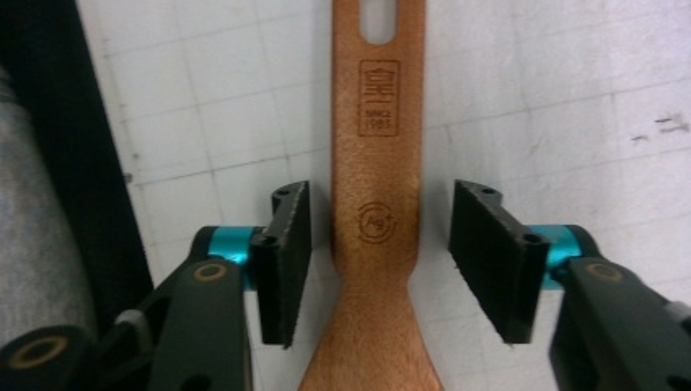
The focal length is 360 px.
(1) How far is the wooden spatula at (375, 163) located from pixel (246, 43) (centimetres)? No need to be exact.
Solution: roughly 5 centimetres
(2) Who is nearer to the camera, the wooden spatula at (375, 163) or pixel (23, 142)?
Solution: The wooden spatula at (375, 163), it seems.
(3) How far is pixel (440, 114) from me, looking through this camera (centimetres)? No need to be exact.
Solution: The depth is 10 centimetres.
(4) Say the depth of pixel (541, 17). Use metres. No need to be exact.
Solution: It's roughly 0.10 metres from the lens.
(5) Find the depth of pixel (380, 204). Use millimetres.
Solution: Maybe 97 millimetres.
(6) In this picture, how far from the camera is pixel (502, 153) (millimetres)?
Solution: Pixel (502, 153) sits about 102 millimetres away.
